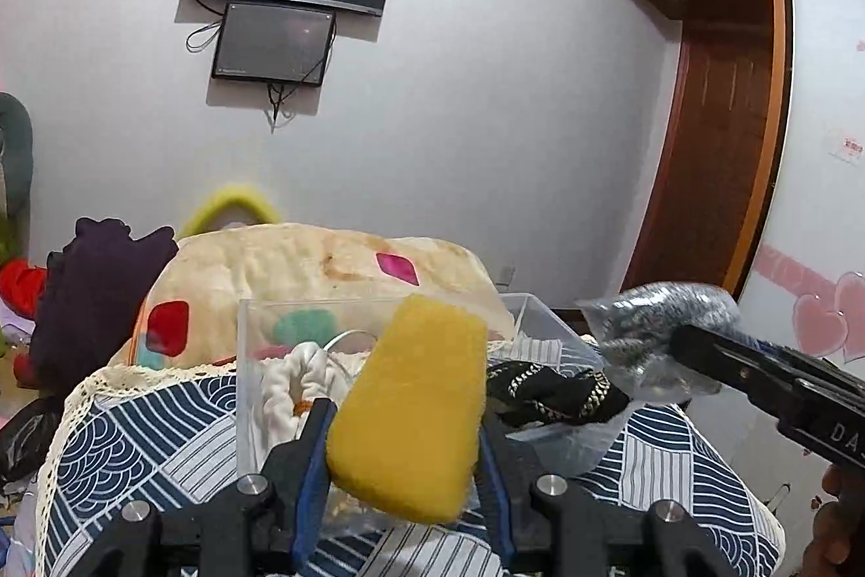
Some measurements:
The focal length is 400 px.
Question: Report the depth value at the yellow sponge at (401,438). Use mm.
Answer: around 99 mm

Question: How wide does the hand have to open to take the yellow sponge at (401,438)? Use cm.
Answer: around 3.6 cm

